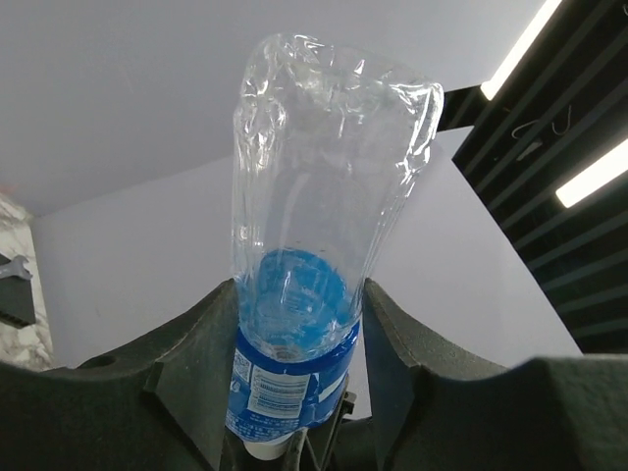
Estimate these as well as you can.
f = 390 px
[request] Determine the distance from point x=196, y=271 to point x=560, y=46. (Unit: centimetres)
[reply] 199.6 cm
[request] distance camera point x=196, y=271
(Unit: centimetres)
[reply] 80.9 cm
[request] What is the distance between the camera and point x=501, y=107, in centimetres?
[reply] 221.5 cm
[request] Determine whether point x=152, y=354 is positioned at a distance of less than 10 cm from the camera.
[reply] Yes
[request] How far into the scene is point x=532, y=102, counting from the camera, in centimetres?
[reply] 203.1 cm
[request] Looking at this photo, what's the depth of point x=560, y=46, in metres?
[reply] 1.812 m
